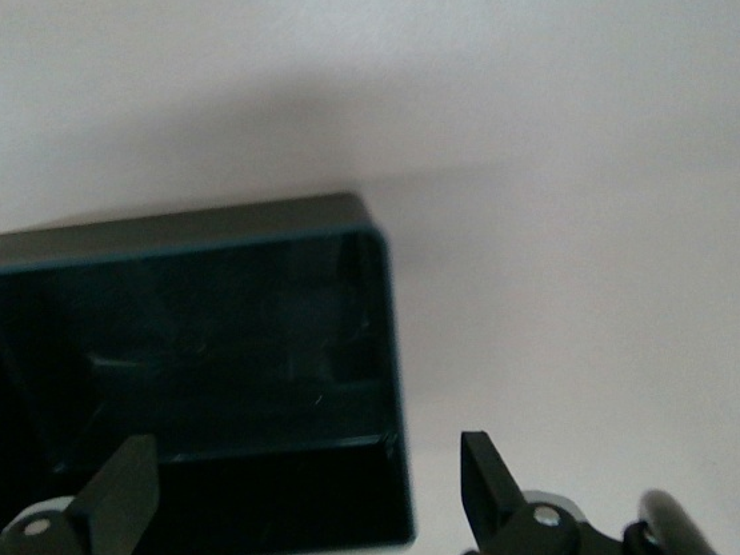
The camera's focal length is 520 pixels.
The along-axis distance from the fingertips to the box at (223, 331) works out to 22.8 centimeters.
To line the gripper up with the box, it needs to move 7.8 centimeters left.
